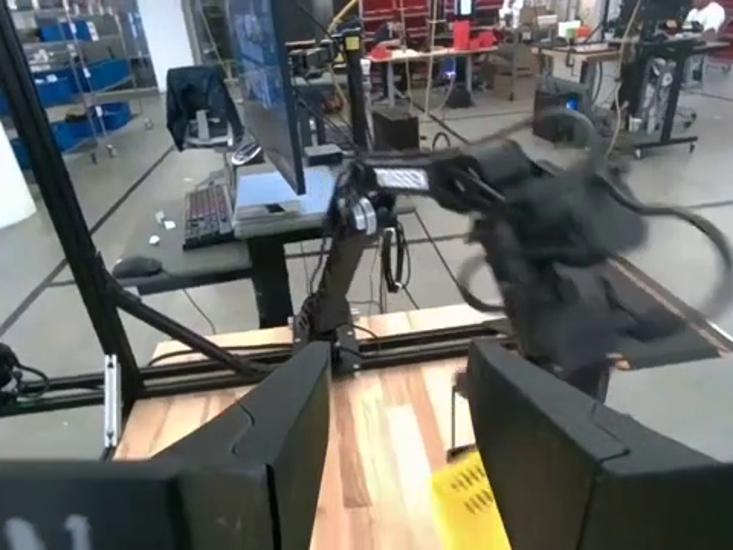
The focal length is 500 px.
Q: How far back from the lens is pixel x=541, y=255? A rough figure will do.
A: I'd estimate 40cm.
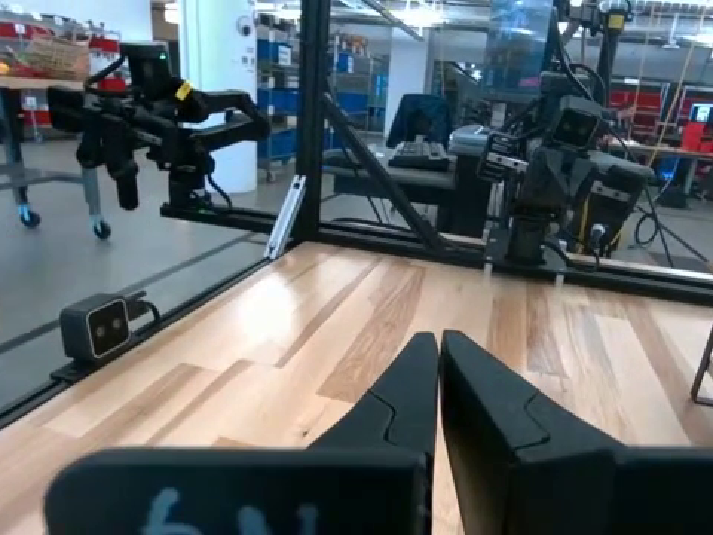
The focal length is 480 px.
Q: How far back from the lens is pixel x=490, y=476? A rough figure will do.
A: I'd estimate 7cm.
